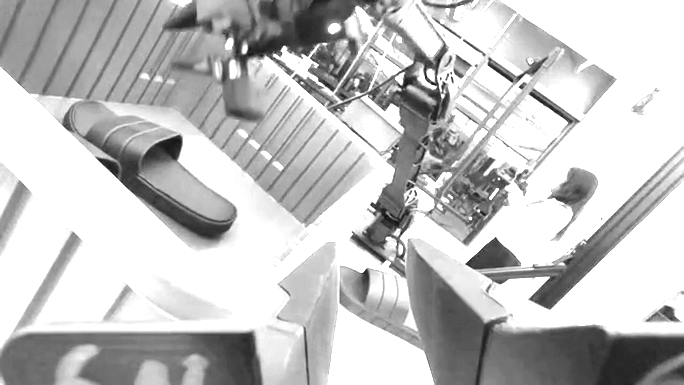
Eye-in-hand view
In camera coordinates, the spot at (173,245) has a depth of 0.12 metres.
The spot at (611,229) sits 0.67 metres from the camera.
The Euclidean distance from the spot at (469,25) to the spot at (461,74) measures 0.53 metres.
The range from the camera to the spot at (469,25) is 3.72 metres.
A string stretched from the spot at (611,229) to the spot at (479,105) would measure 3.32 metres.
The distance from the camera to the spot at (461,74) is 3.76 metres.
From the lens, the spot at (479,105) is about 3.70 metres away.
